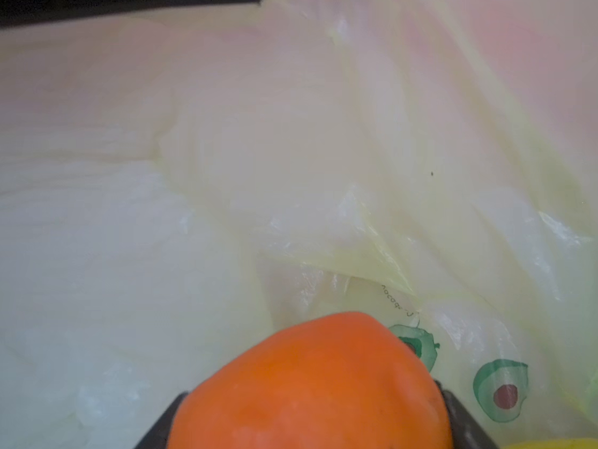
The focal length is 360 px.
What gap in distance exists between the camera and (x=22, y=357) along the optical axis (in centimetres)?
26.5

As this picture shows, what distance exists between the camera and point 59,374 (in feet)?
0.850

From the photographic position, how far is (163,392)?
25.4 cm

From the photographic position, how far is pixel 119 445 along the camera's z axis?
236 millimetres

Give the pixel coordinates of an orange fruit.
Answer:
(311,434)

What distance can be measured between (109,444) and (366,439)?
226 millimetres

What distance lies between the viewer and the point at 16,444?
236 millimetres

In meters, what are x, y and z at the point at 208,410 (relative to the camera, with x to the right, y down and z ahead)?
(-0.019, 0.037, 0.079)

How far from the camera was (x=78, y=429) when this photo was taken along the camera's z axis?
241 mm

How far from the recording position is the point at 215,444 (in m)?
0.073

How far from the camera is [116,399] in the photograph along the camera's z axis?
25.1cm

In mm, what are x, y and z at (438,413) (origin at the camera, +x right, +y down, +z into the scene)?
(33, 41, 85)
